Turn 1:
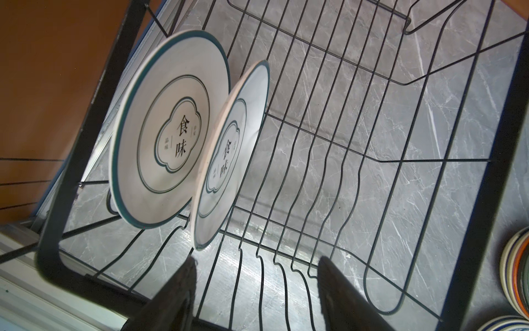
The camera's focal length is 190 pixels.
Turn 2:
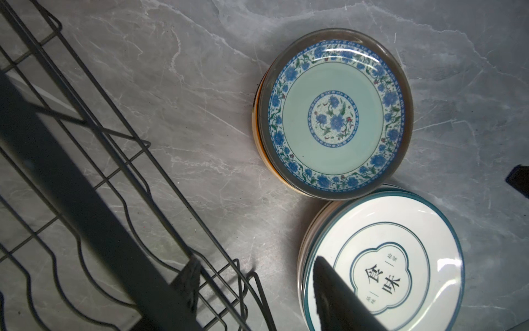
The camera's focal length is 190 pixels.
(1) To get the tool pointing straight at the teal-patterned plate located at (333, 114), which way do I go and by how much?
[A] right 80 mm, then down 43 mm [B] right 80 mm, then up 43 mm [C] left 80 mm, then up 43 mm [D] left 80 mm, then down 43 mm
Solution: [B] right 80 mm, then up 43 mm
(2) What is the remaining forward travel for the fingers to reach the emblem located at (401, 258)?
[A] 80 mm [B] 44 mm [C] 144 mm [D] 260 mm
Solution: [A] 80 mm
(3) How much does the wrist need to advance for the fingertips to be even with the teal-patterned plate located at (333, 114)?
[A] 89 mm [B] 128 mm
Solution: [B] 128 mm
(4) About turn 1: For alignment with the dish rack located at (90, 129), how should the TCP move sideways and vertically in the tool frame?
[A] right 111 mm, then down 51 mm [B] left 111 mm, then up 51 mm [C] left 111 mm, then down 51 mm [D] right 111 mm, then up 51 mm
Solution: [B] left 111 mm, then up 51 mm
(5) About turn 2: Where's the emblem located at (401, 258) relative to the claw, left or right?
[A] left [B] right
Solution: [B] right
